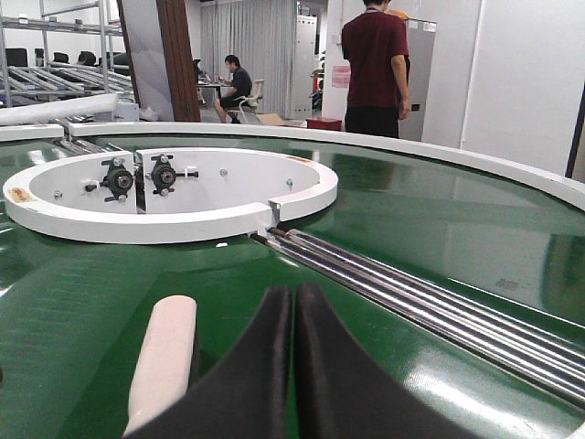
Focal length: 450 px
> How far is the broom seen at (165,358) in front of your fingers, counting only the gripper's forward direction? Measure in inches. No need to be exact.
That'd be 6 inches.
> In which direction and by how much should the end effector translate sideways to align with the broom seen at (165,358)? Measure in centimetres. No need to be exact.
9 centimetres to the left, more or less.
